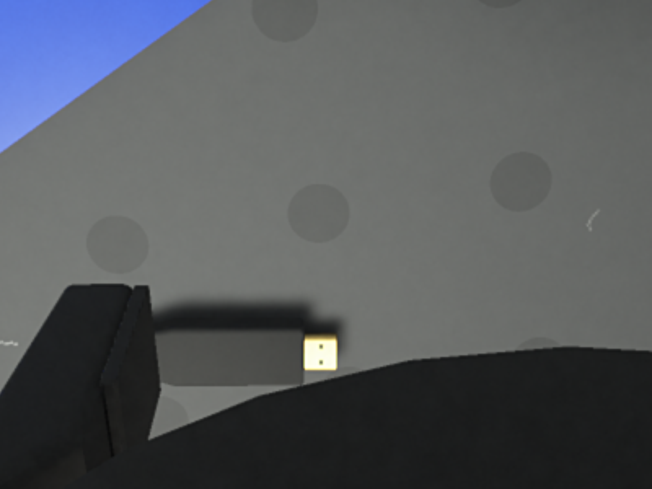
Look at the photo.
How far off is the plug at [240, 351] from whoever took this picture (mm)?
192 millimeters
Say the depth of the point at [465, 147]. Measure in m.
0.185 meters
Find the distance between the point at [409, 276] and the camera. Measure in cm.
19.4 centimeters
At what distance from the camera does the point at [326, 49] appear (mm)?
177 millimeters
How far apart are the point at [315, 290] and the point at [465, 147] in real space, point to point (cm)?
4.3 centimeters
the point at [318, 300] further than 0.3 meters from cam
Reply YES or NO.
NO
